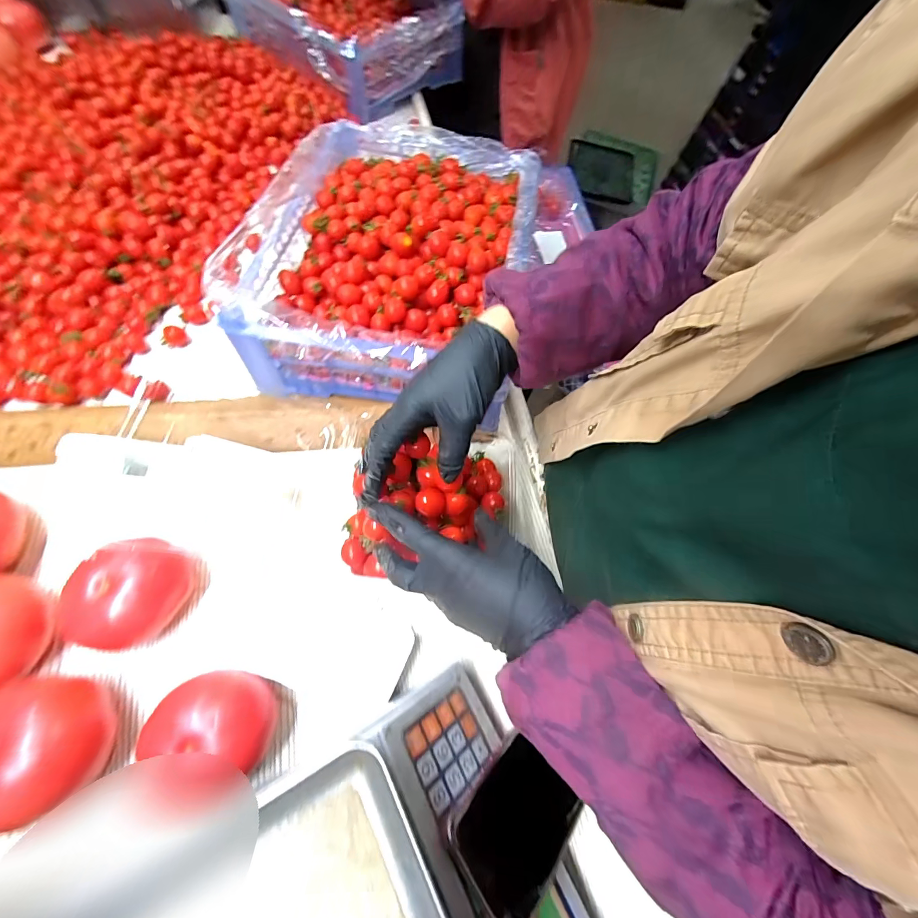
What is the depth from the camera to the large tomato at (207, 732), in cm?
28.4
